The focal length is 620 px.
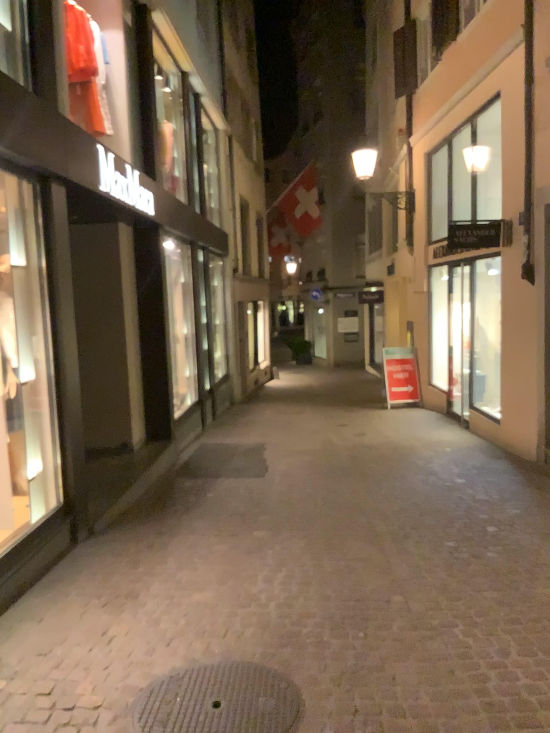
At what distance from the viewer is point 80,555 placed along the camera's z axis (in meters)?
4.18

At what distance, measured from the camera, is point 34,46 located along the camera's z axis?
163 inches

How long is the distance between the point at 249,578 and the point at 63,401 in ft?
6.04

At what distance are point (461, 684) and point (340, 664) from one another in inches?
21.0

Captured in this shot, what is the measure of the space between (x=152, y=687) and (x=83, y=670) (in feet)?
1.19

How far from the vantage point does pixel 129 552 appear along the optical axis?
426cm

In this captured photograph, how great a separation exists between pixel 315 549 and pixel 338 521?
639mm

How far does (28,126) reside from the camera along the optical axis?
12.3 feet

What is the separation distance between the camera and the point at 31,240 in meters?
4.10

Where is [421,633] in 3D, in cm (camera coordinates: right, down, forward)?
(75, 140, 313)

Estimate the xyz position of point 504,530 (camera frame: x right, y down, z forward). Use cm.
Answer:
(169, 126, 453)

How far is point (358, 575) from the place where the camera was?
12.6 ft

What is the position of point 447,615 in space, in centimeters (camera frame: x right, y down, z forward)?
(93, 138, 330)

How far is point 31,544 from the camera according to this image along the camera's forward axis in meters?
3.82

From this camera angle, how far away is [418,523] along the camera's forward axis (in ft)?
15.6

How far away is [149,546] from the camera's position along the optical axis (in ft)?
14.4

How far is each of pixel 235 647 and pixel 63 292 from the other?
2684mm
